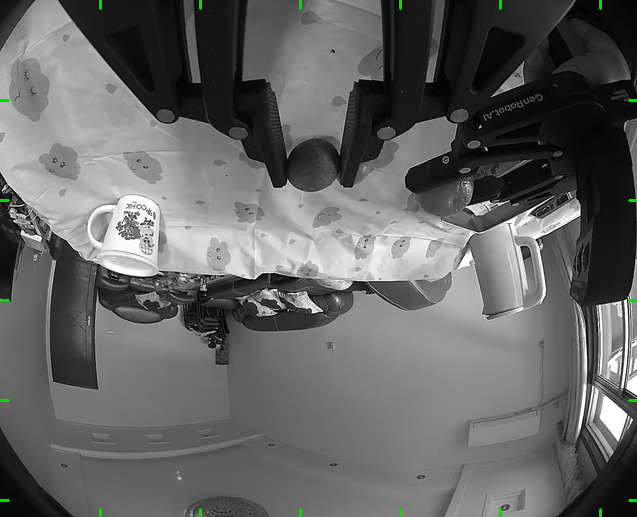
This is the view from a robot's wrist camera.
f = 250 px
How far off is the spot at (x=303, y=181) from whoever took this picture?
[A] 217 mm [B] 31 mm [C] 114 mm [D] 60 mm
[C]
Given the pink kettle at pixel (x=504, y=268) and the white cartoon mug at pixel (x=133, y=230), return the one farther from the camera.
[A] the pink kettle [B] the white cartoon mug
[A]
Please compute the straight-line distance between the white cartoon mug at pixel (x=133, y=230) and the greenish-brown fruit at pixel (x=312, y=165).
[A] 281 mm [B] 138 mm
[A]
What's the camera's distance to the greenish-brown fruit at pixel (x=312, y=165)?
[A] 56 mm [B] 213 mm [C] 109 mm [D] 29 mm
[C]
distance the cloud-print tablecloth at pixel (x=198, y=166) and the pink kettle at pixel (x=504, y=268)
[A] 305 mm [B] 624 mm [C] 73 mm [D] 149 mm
[B]
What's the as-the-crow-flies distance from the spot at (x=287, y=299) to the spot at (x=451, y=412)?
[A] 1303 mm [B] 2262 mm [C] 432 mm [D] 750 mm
[B]
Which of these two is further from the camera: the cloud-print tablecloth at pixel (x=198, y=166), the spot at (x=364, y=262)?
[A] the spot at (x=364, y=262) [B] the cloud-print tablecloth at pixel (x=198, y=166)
[A]
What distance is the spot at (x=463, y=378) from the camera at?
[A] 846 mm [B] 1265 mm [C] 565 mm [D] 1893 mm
[D]
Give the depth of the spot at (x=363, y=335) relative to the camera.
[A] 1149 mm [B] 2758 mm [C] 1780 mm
[B]
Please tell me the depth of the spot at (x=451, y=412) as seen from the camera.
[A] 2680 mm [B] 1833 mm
[B]
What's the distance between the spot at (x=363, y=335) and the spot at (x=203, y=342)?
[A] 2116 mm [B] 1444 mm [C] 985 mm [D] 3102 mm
[D]
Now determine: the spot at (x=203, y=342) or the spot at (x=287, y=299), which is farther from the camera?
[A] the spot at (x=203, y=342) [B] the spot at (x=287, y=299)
[A]
